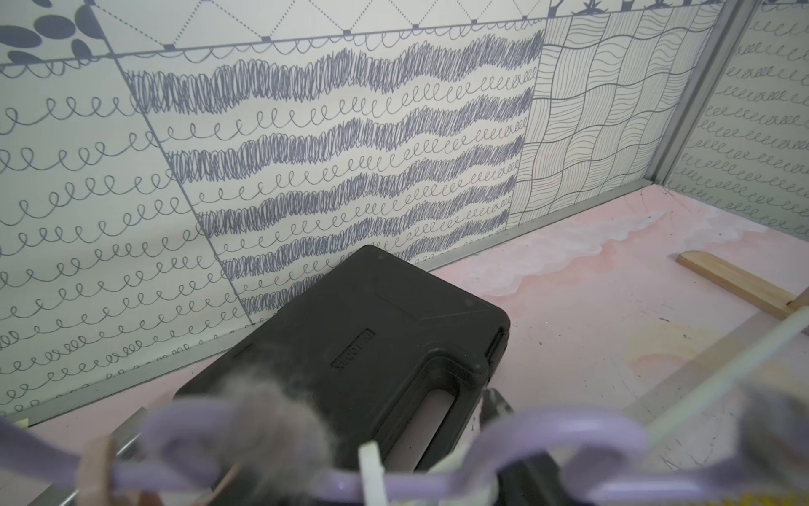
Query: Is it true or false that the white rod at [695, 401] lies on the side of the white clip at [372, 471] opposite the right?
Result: false
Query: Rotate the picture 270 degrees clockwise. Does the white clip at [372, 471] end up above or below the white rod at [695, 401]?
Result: below
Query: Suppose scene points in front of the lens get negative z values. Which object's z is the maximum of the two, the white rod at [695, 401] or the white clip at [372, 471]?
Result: the white clip
